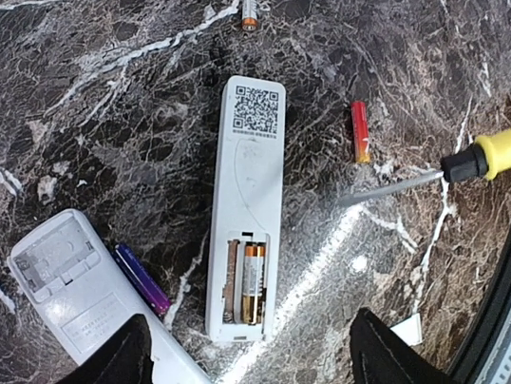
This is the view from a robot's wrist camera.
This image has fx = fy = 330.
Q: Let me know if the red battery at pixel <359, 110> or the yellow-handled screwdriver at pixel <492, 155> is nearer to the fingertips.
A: The yellow-handled screwdriver.
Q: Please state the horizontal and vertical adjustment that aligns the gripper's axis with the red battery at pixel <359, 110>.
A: 0.076 m right, 0.029 m up.
